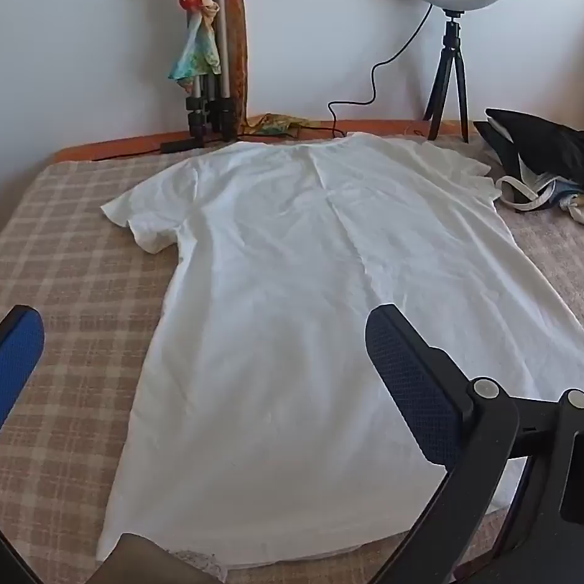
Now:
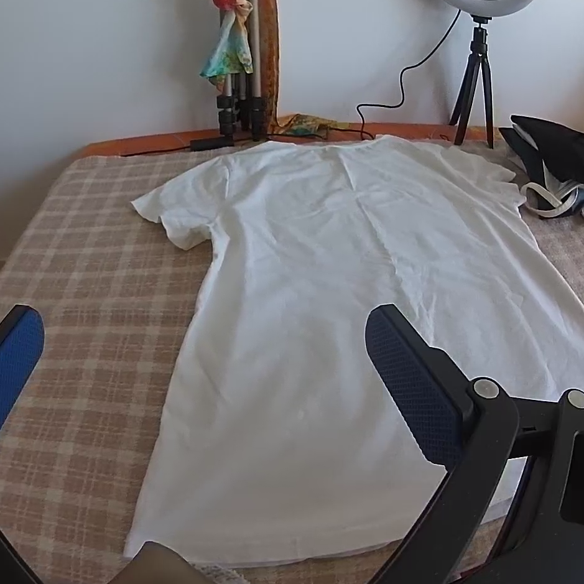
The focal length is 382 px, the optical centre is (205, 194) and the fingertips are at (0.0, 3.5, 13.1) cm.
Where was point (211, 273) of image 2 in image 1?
[176, 277]
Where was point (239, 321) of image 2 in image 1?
[206, 324]
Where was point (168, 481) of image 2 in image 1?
[137, 485]
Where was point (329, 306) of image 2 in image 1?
[299, 307]
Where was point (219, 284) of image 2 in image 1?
[185, 288]
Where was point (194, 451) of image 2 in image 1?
[163, 456]
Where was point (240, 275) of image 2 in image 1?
[207, 279]
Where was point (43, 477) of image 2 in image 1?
[18, 482]
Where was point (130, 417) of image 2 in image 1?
[99, 422]
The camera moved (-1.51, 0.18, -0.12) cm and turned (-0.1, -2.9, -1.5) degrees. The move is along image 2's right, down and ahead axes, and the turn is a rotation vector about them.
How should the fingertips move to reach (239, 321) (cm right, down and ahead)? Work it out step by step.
Same point in image 1: (206, 324)
Lens distortion: too large to triangulate
Depth by eye ~ 30.5 cm
Right of the camera ~ 2.8 cm
Down from the camera ~ 10.5 cm
From the fingertips = (right, down, depth) - fingertips = (2.8, 10.5, 30.5) - (0.0, 3.5, 13.1) = (2.8, 7.0, 17.4) cm
If I closed now, would that point be between the fingertips? no
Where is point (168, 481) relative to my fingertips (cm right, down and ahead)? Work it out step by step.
Same point in image 1: (137, 485)
Lens distortion: too large to triangulate
Depth by eye ~ 20.1 cm
Right of the camera ~ -2.5 cm
Down from the camera ~ 19.1 cm
From the fingertips = (right, down, depth) - fingertips = (-2.5, 19.1, 20.1) - (0.0, 3.5, 13.1) = (-2.5, 15.6, 7.0) cm
If I closed now, would that point be between the fingertips? no
